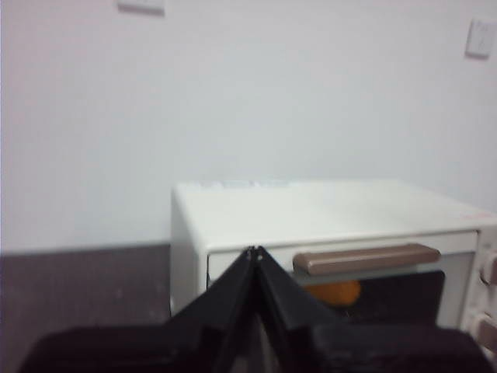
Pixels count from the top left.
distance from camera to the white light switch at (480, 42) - 965 mm
